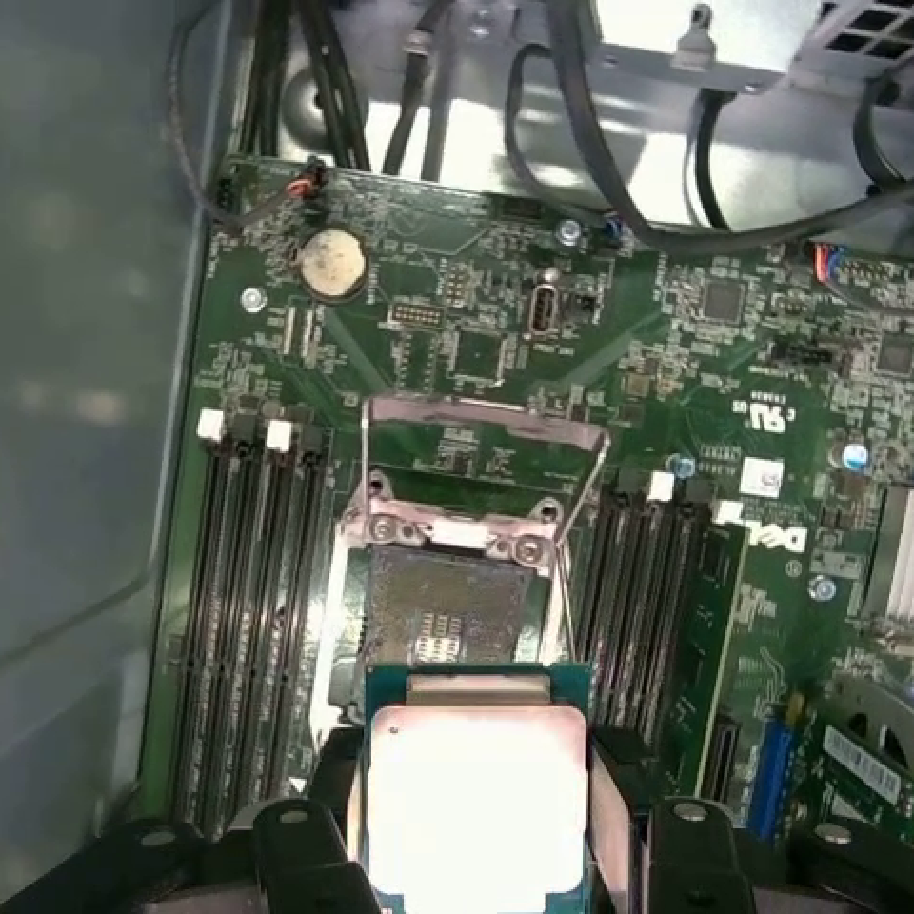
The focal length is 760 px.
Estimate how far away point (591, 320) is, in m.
0.240
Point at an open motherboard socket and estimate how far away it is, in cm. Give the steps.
Location: (438, 610)
Opposite edges: (335, 555), (568, 604)
Span in pixels = √((568 - 335)² + (604 - 555)²) = 238 px
True span ≈ 7.7 cm
Distance = focal length · true span / span in pixels = 760 · 7.7 / 238 = 24.6 cm
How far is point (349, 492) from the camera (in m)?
0.242
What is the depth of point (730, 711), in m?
0.249
